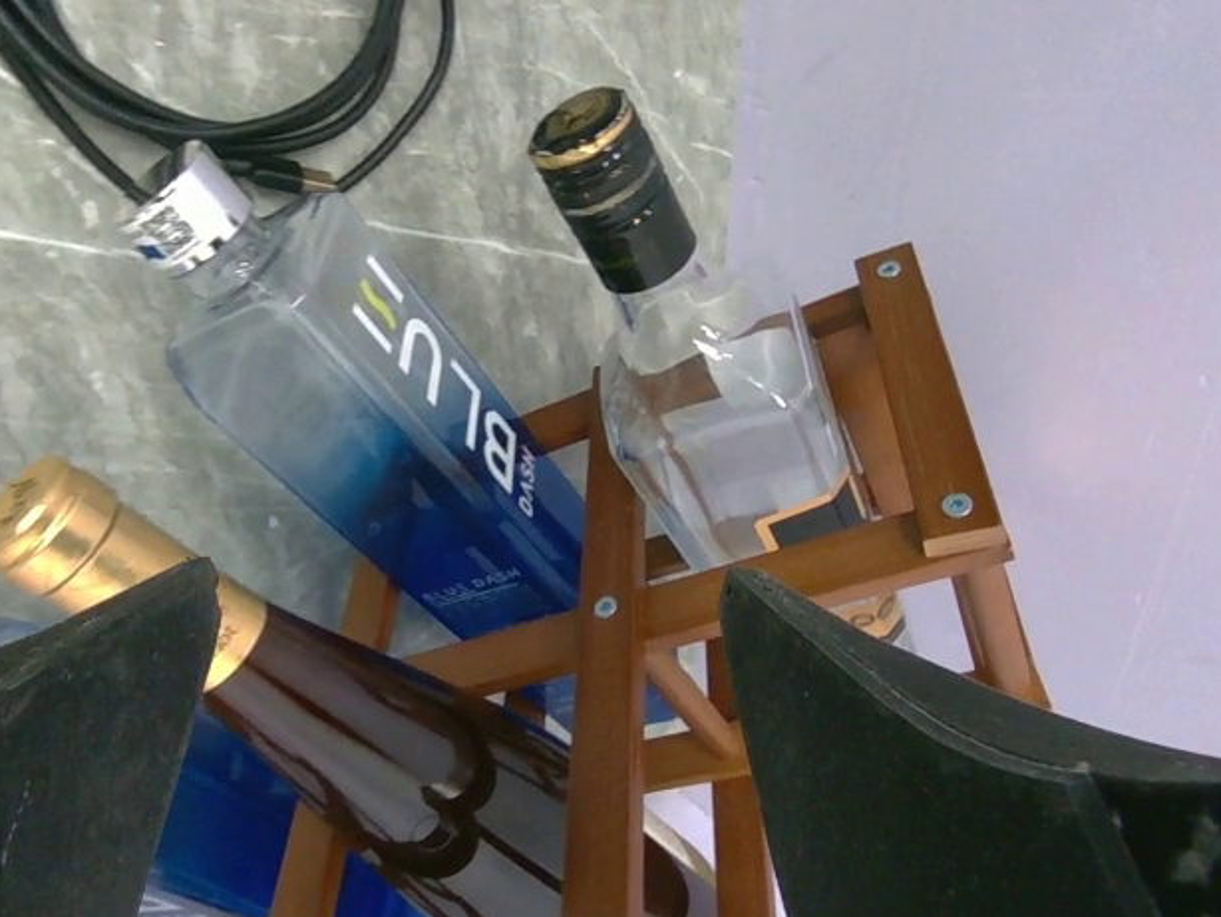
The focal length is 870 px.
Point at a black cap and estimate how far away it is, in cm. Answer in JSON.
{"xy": [589, 148], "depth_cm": 20.8}
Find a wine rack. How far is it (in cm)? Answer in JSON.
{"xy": [935, 538], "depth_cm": 23.1}
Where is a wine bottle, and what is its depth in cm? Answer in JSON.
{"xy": [430, 776], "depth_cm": 25.2}
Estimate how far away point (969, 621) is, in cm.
26.8
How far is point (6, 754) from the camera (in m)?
0.09
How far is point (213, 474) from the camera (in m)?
0.35
